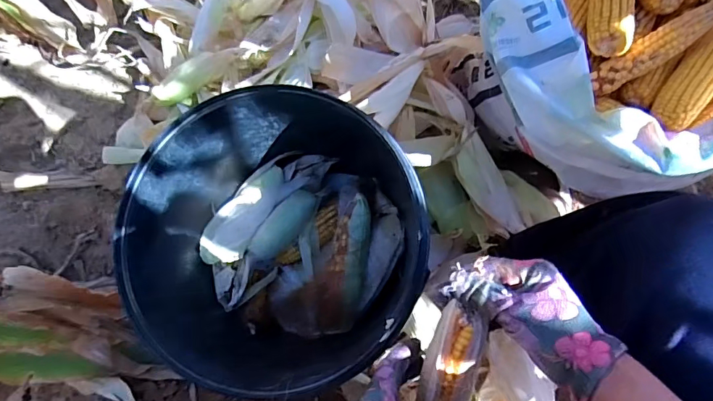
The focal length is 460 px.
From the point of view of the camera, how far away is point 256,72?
0.78 meters

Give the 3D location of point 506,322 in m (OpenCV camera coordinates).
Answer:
(0.109, 0.089, 0.335)

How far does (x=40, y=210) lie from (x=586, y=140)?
90.9 cm

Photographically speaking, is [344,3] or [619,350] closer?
[619,350]

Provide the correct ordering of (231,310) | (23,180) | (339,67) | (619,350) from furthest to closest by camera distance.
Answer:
(23,180) > (339,67) > (231,310) > (619,350)

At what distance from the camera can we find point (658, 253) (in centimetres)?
34.8

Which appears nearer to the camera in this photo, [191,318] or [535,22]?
[535,22]

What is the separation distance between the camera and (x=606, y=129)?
0.44 meters

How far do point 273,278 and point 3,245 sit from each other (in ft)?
1.77

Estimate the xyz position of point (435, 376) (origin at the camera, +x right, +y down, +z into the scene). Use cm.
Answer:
(6.5, 14.5, 38.0)

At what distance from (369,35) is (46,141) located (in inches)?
28.99

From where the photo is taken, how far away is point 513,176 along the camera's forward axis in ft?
2.47

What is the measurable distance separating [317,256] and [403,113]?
0.27 m

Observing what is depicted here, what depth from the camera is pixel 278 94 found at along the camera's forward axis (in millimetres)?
491

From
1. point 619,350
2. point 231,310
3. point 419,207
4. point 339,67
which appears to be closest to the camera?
point 619,350

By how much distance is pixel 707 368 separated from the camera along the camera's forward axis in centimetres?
30.8

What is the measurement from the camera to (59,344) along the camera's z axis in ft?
1.88

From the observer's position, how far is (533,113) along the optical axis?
0.49 m

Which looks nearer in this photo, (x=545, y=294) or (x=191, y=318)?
(x=545, y=294)

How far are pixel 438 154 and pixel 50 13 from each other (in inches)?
42.39

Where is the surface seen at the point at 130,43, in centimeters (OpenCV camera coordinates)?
(-50.8, -35.2, 103.1)

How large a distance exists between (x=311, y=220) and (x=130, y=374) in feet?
1.29

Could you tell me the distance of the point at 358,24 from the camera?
2.415 feet
